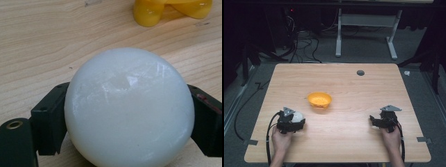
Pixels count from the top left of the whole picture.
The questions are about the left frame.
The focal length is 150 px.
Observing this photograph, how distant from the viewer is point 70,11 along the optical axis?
0.168 metres

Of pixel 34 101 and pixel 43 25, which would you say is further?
pixel 43 25

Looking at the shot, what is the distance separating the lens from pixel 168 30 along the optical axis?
0.525 ft

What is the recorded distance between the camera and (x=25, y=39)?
5.79 inches

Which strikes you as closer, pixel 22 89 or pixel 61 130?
pixel 61 130

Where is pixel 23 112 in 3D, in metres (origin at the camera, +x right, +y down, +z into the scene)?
(-0.067, 0.022, 0.115)

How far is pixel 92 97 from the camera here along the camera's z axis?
0.070 meters

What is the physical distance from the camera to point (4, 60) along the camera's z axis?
13.5 centimetres

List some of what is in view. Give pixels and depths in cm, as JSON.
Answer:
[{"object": "white ball", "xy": [129, 107], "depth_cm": 6.8}]

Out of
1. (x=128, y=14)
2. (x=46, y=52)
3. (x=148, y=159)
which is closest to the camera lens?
(x=148, y=159)

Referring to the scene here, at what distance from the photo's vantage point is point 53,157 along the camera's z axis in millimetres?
102

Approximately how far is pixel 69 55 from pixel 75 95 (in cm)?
7.9

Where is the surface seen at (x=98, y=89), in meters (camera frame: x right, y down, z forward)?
(-0.006, 0.003, 0.070)

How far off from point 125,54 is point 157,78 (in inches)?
0.81

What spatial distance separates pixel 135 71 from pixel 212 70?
106 millimetres

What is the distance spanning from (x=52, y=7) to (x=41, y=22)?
0.084ft

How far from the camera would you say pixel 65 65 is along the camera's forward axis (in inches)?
5.33

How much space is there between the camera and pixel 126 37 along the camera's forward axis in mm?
153
